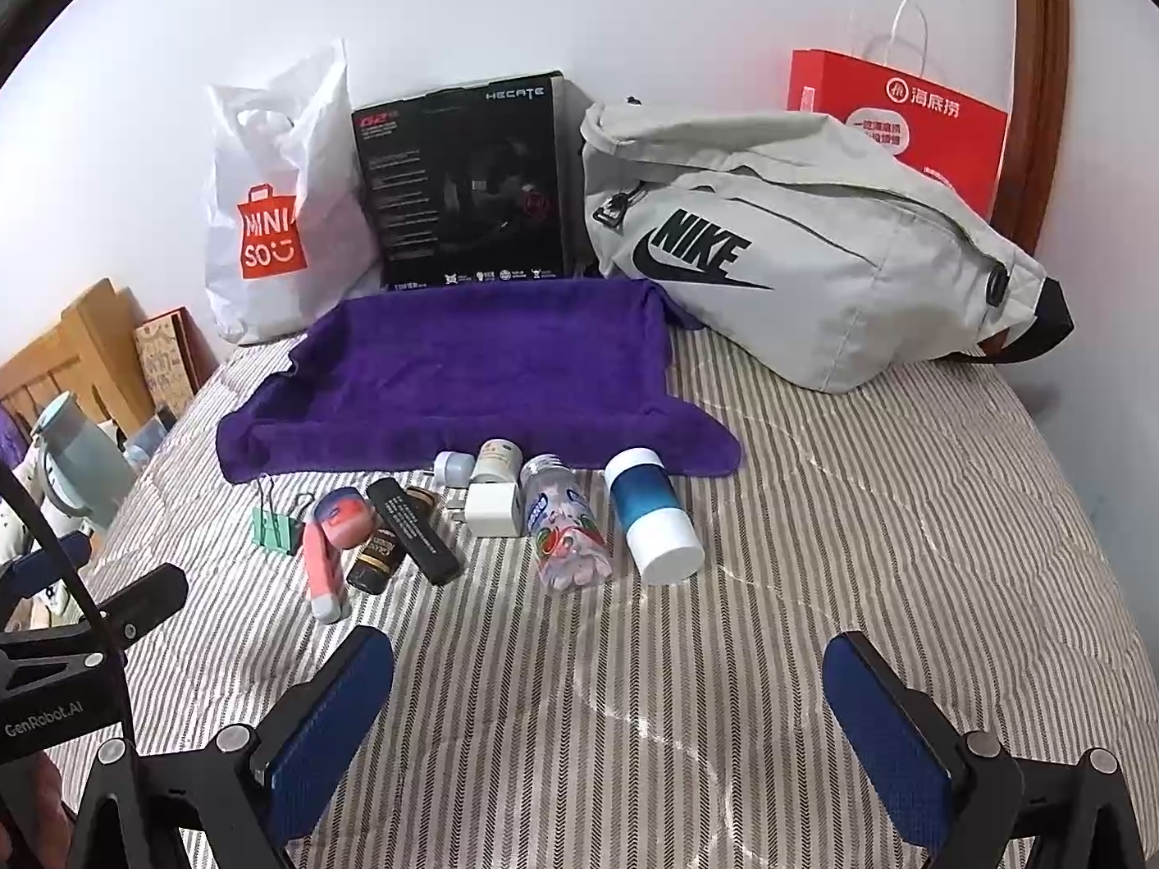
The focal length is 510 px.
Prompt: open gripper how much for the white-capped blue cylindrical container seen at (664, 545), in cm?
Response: 3.3 cm

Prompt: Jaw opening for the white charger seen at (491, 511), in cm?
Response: 3.4 cm

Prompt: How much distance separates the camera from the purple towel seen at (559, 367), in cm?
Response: 40.4 cm

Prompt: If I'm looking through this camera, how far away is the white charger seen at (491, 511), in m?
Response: 0.282 m

